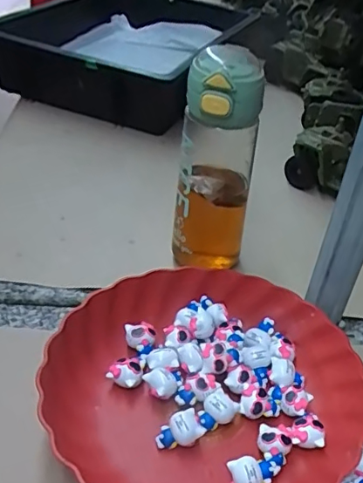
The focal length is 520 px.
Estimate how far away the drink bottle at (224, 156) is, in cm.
51.3
